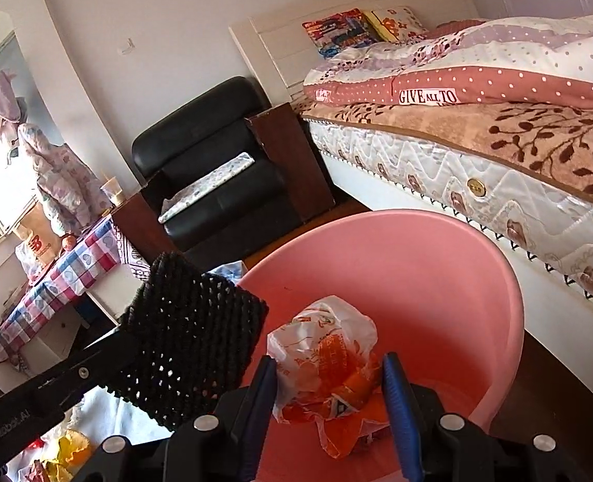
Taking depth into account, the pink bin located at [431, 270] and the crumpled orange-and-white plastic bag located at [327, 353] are seventeen centimetres apart.
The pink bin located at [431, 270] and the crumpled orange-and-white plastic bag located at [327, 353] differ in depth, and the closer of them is the crumpled orange-and-white plastic bag.
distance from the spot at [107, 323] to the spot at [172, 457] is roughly two hundred eight centimetres
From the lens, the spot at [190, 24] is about one hundred fifty-nine centimetres away.
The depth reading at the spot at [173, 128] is one hundred sixty-nine centimetres.
